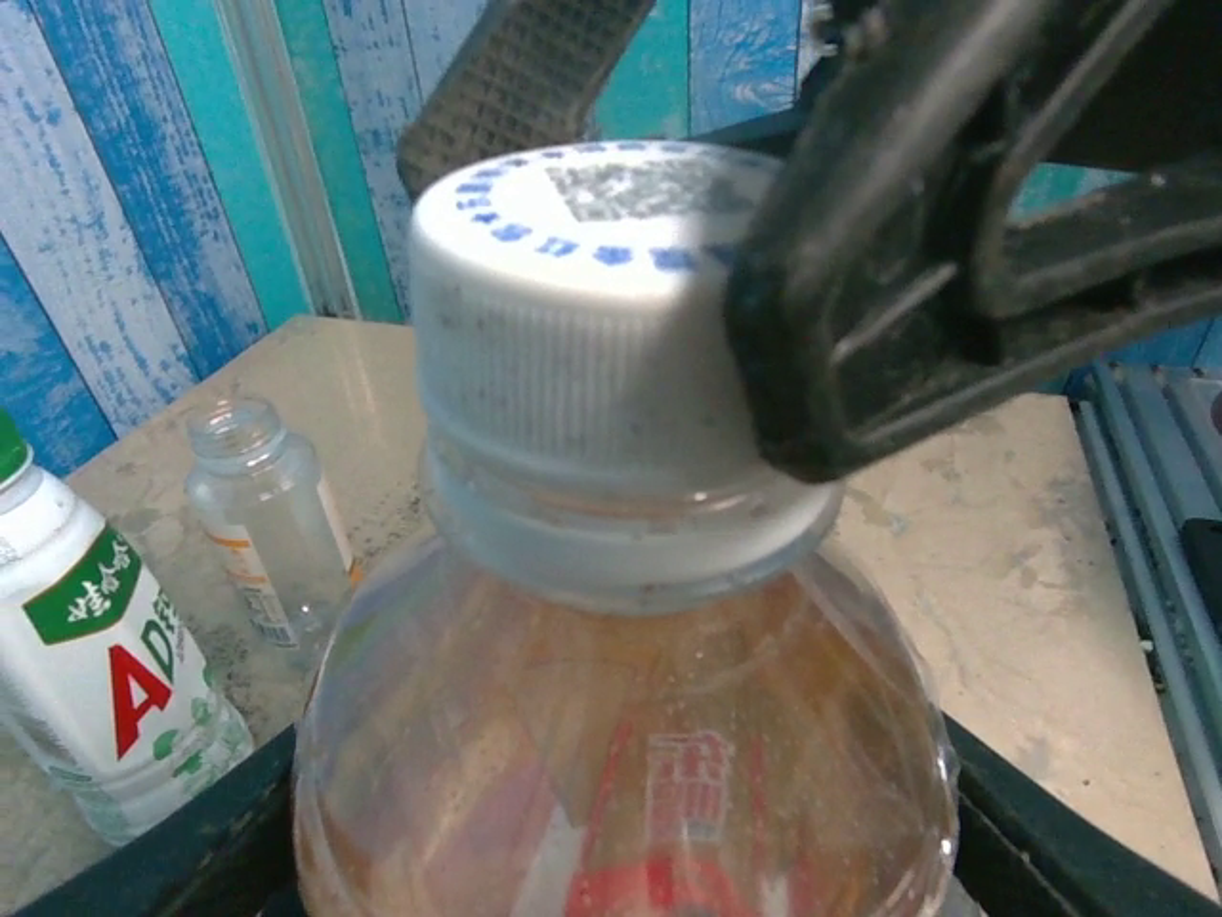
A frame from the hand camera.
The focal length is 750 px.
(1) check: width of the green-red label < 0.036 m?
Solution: Yep
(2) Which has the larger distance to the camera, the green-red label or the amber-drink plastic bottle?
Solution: green-red label
